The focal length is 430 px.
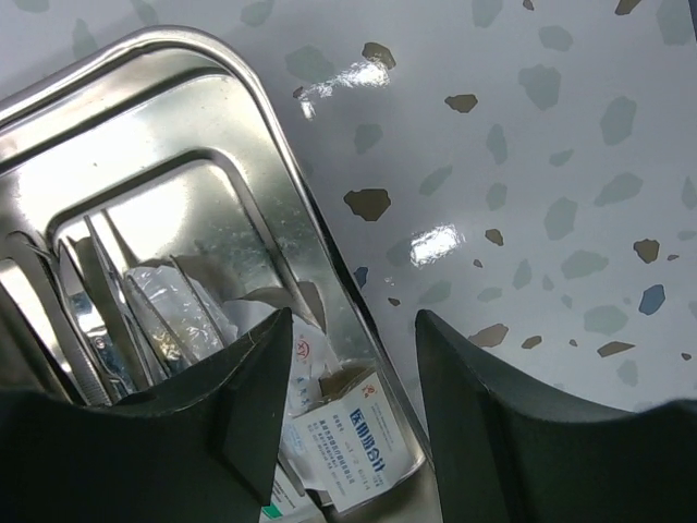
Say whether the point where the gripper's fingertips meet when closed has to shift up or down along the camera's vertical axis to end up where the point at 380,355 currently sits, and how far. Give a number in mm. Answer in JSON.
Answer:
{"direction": "down", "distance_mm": 25}

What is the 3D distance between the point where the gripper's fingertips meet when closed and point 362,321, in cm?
5.7

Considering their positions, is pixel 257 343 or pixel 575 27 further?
pixel 575 27

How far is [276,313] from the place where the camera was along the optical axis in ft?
0.453

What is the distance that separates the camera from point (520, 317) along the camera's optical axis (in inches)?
8.15

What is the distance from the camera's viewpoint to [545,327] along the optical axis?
20.9cm

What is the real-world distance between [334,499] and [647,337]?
0.588 feet

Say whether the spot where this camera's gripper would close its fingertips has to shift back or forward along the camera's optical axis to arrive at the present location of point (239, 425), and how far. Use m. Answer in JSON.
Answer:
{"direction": "back", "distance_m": 0.068}

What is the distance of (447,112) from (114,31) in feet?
0.436

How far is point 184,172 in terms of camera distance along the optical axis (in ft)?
0.590

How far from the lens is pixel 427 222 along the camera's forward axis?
0.625ft

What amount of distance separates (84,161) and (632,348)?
0.885 feet

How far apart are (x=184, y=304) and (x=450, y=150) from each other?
0.134 m

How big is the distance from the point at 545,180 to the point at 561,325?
0.238 feet

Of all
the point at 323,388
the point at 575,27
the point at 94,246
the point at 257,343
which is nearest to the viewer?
the point at 257,343

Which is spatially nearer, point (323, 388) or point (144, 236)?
point (144, 236)

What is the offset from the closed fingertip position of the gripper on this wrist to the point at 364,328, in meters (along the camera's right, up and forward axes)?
(0.005, -0.011, 0.057)

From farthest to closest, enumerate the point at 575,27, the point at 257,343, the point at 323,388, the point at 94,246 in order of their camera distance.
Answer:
the point at 323,388 > the point at 94,246 > the point at 575,27 > the point at 257,343

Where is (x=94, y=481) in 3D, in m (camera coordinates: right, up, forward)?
(-0.027, -0.022, 0.043)

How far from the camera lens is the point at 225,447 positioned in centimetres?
7.4

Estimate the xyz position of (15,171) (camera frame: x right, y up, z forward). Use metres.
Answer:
(-0.143, 0.041, 0.178)

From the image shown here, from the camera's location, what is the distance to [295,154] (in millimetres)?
179

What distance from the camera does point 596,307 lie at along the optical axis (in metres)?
0.206

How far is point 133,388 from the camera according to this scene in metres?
0.205

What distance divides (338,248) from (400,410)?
0.302 feet

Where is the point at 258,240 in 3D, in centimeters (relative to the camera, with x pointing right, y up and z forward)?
(-4.4, 1.3, 19.1)
